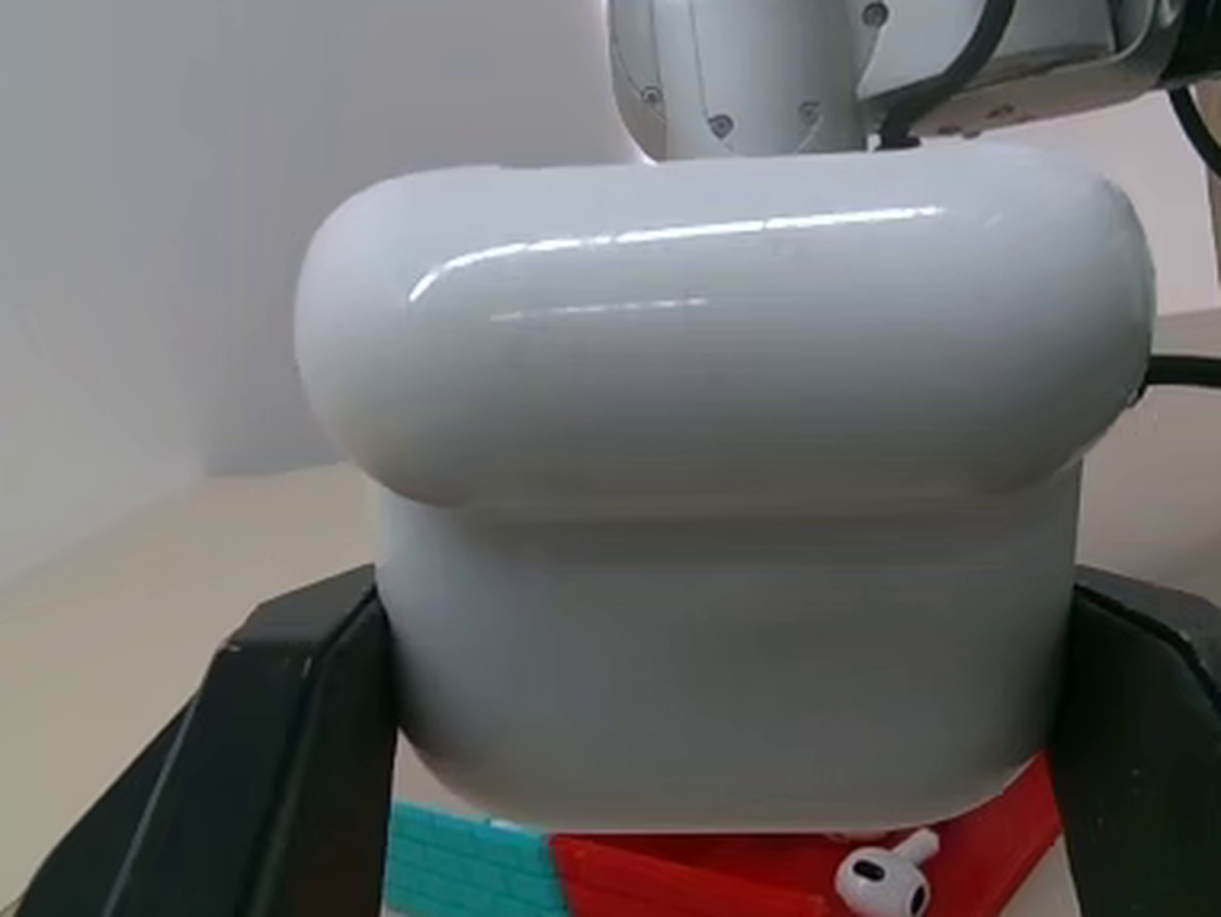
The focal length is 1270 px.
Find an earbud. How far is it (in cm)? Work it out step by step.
Location: (882, 883)
Endpoints: (842, 865), (924, 881)
Size in the image = √((924 − 842)² + (881 − 865)²) = 84 px
Actual size ≈ 1.6 cm
Depth = focal length × actual size / size in the image = 1270 × 1.6 / 84 = 24.2 cm
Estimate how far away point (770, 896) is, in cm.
22.4
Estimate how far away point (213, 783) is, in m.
0.068
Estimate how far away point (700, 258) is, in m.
0.073
